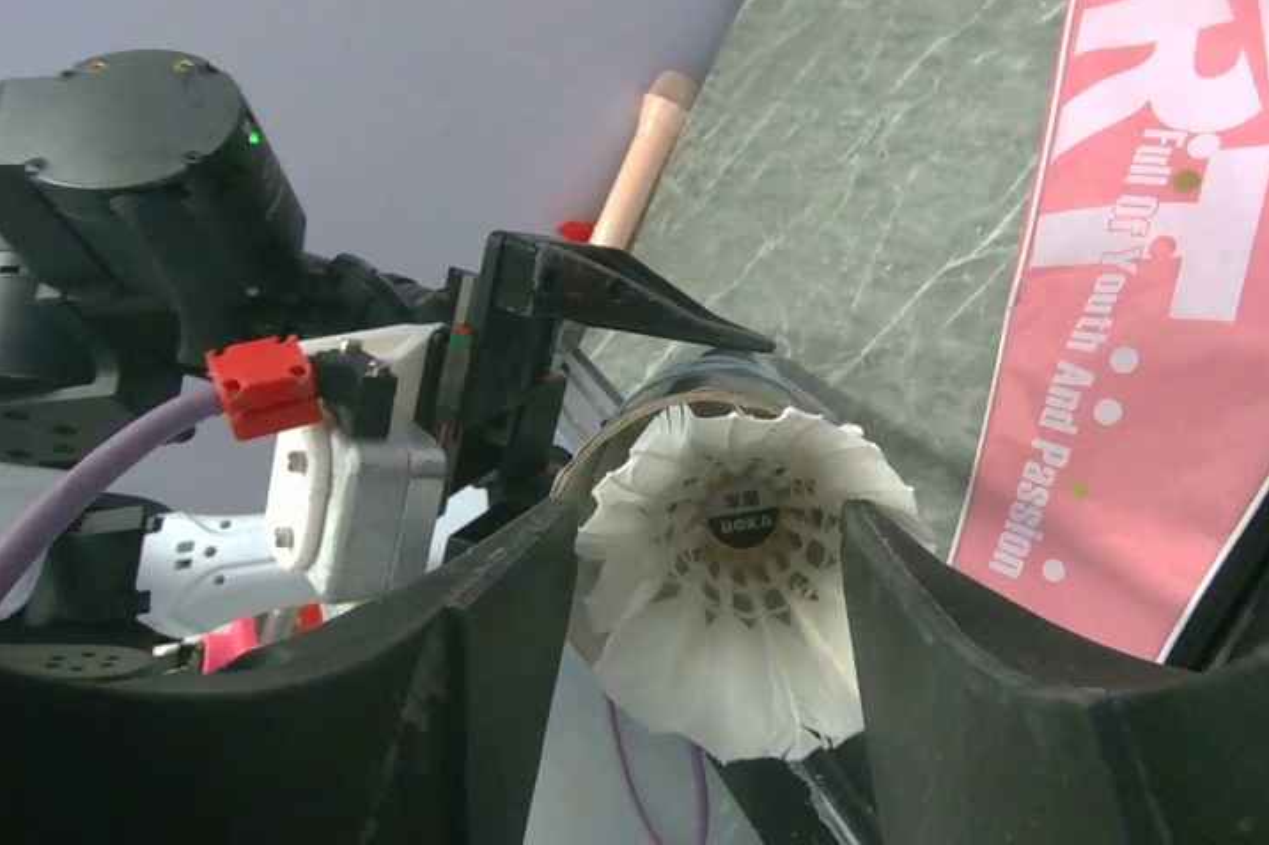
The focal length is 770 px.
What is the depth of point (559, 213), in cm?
72.2
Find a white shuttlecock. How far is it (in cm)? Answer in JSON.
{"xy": [711, 530], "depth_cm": 16.1}
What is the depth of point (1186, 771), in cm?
4.1
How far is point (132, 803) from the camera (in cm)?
4.5
